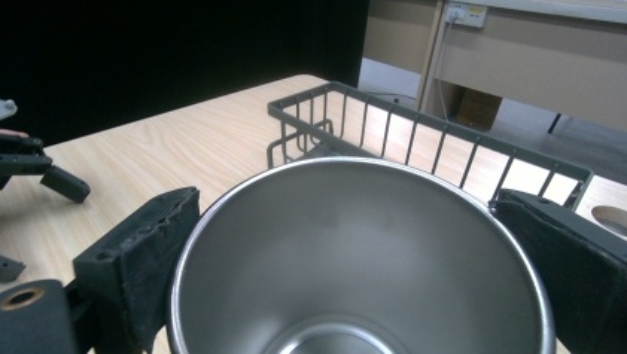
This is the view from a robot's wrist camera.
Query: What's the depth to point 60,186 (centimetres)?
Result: 31.2
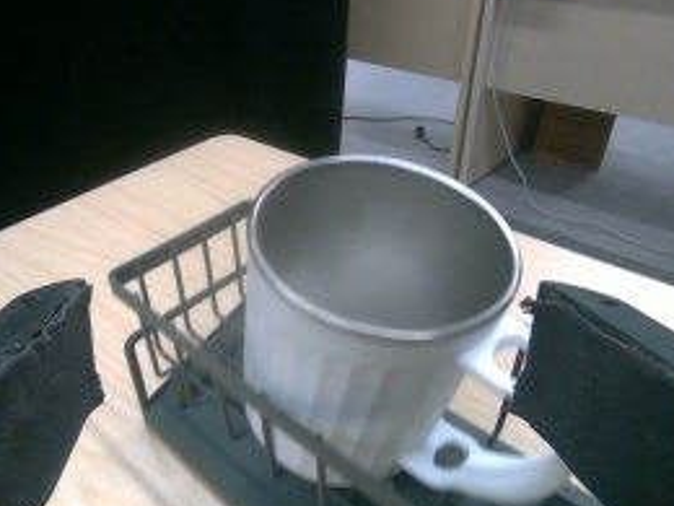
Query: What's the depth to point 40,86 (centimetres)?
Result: 80.2
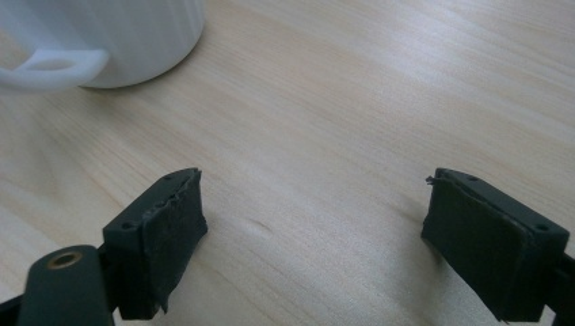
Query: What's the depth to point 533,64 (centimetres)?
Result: 14.4
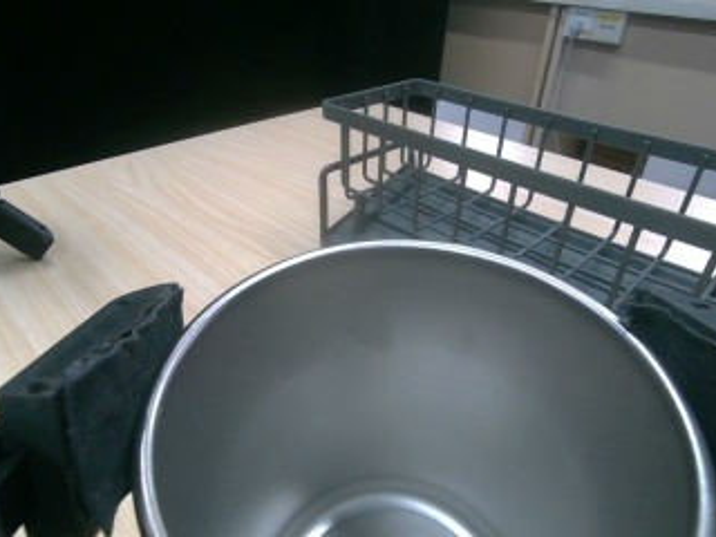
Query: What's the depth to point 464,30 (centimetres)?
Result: 176.5
